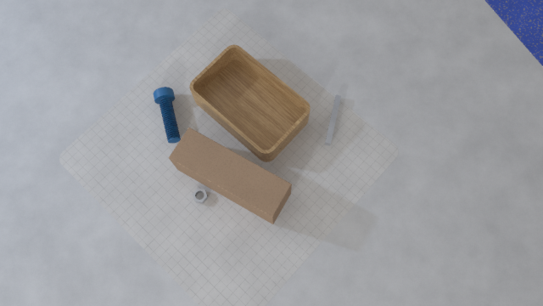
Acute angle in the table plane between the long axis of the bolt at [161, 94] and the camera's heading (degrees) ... 13
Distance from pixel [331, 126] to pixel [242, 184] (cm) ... 17.2
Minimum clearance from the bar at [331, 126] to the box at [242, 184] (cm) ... 9.2
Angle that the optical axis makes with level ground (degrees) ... 72
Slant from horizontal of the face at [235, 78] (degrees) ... 0
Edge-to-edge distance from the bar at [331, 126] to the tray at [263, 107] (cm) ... 3.2
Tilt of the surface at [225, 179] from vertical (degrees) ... 90
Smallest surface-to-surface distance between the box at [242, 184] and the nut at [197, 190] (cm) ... 0.6
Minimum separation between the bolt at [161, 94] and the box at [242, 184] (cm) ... 1.8
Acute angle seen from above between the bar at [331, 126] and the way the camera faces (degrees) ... 17
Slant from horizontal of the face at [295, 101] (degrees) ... 88
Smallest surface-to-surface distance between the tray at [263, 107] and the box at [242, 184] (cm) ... 2.3
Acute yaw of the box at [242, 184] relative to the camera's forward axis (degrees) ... 57
